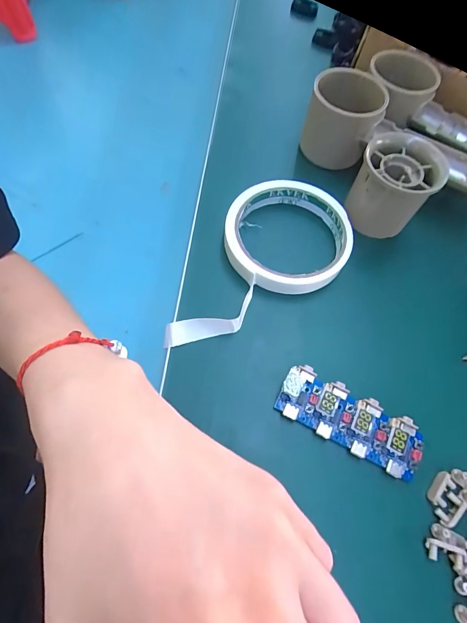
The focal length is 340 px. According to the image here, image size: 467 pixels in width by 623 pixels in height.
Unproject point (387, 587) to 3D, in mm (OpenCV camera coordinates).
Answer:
(83, 148, 185)

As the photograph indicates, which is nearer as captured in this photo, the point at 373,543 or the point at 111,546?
the point at 111,546

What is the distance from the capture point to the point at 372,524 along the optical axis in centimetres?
19.6

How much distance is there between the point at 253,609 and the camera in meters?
0.105

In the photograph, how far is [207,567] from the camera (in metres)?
0.107

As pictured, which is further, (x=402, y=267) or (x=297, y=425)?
(x=402, y=267)

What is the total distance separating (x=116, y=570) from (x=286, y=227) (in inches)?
10.13

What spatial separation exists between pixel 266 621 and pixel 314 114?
297mm

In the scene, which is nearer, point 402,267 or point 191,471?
point 191,471

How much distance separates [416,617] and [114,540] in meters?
0.171

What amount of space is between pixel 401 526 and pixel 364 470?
0.111ft

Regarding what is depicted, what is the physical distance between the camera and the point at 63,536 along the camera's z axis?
4.55 inches

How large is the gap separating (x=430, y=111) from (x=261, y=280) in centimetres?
23.2

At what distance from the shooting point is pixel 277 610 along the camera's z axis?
0.354 ft

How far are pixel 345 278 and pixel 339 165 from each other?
10.7cm

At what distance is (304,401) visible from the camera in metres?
0.211

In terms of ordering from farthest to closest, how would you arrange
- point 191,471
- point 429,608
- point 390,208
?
1. point 390,208
2. point 429,608
3. point 191,471

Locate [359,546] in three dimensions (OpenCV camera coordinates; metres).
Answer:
(0.071, 0.133, 0.194)

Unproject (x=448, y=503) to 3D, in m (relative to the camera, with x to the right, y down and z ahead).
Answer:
(0.120, 0.107, 0.192)

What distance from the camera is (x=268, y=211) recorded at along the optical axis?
0.287 m

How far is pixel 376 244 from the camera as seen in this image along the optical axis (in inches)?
10.68

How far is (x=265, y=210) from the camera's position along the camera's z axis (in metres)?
0.284

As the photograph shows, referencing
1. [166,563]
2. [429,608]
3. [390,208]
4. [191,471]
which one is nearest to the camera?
[166,563]
